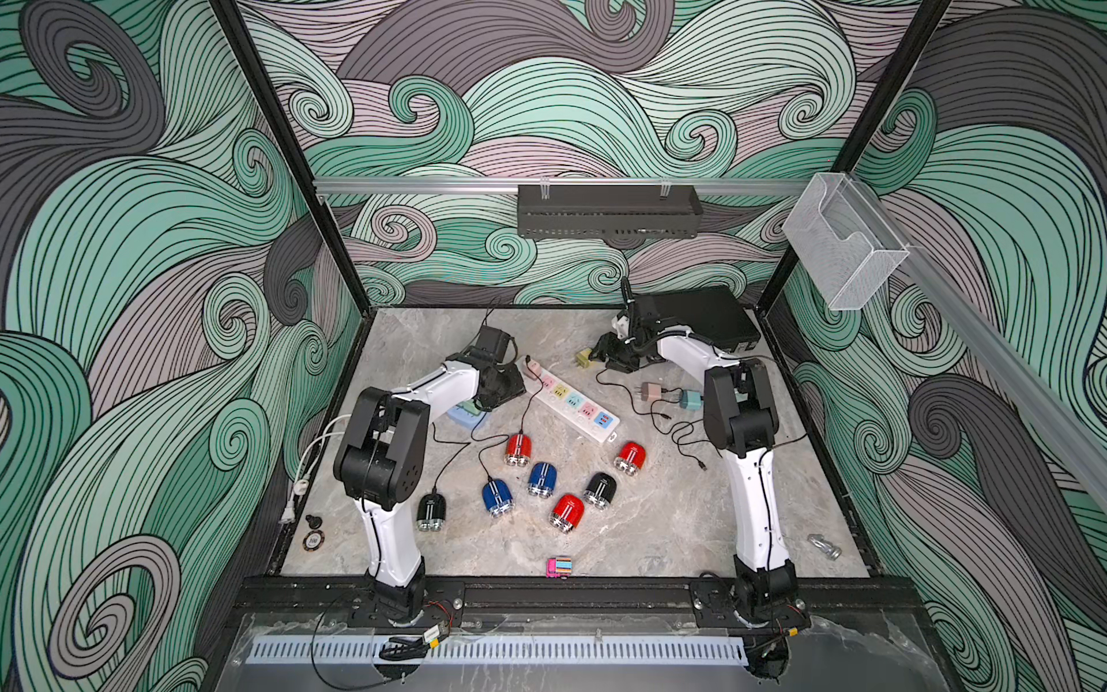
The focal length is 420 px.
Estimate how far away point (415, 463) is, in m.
0.530
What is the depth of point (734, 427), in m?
0.624
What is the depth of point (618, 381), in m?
1.070
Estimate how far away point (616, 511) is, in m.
0.860
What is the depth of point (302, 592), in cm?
77.3
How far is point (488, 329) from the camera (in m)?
0.806
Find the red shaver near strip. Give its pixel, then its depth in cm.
(519, 447), 91.9 cm
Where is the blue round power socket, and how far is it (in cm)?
(461, 417), 97.2 cm
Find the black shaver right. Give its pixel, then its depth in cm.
(600, 488), 86.0 cm
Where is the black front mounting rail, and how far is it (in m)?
(588, 603), 0.762 m
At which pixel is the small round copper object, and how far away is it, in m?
(313, 540), 0.821 m
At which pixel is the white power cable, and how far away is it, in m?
(300, 487), 0.918 m
